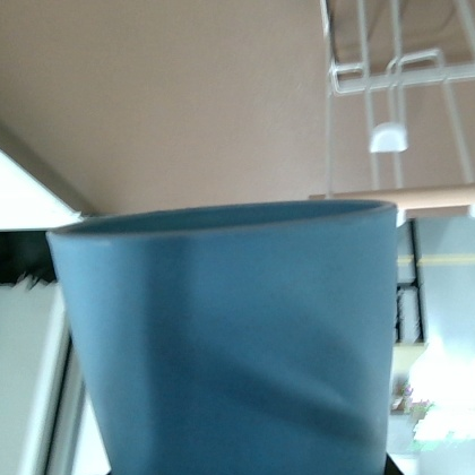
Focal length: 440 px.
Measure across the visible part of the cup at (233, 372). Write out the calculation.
Real size: about 6.6 cm
Edge pixels: (83, 372), (390, 372)
Apparent size = 390 - 83 = 307 px
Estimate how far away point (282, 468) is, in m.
0.09
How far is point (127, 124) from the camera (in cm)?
47.9
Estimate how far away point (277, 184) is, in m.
0.59
